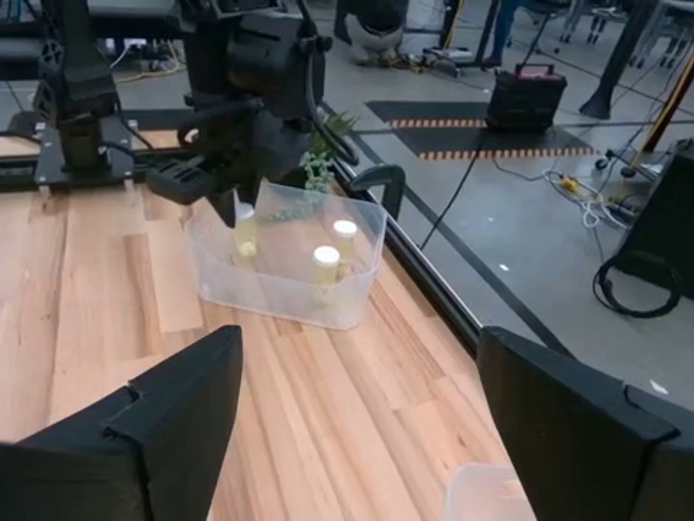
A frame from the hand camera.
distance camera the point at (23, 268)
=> Estimated at 491 mm.
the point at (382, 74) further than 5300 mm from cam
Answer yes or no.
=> No.
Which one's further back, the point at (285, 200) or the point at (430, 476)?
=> The point at (285, 200) is further.
